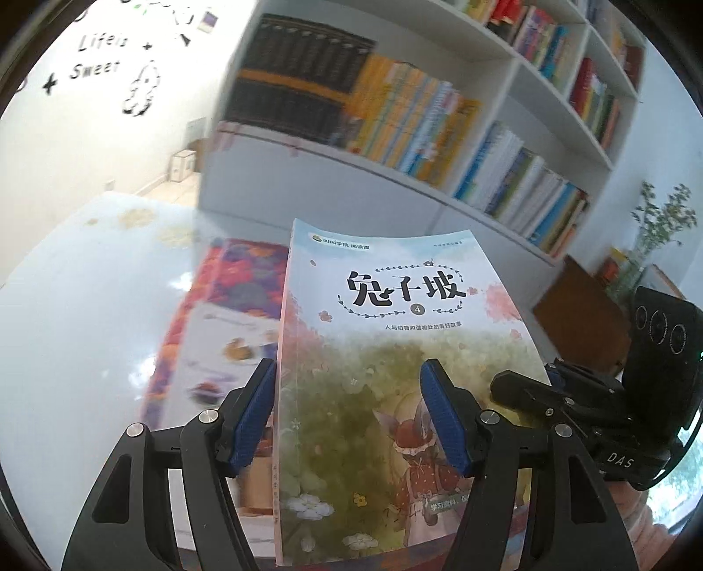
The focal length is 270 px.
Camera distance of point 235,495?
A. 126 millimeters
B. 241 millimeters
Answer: A
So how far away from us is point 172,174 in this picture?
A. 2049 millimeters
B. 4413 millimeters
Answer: A
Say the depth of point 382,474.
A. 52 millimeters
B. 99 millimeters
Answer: B
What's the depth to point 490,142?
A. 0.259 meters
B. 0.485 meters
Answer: B
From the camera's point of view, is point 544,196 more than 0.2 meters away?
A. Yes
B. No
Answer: A
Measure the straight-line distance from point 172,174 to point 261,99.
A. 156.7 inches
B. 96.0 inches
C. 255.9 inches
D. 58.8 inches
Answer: B
